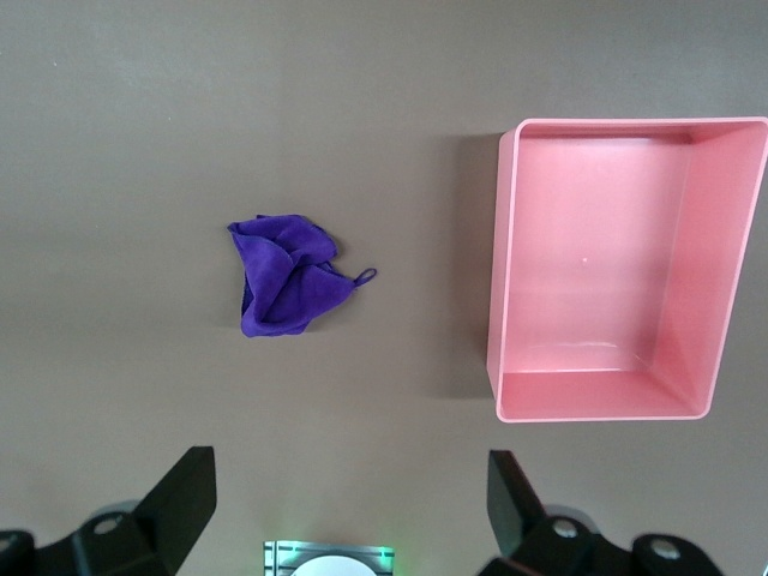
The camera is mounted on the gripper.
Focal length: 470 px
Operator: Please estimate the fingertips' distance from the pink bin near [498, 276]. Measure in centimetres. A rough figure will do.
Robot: approximately 39 cm
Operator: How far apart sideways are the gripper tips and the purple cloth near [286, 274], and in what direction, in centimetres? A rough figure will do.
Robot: left by 10 cm
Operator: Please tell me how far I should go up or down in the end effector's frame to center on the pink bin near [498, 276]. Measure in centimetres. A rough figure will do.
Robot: up by 3 cm
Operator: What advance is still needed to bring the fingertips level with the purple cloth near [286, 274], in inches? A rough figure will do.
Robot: approximately 14 in
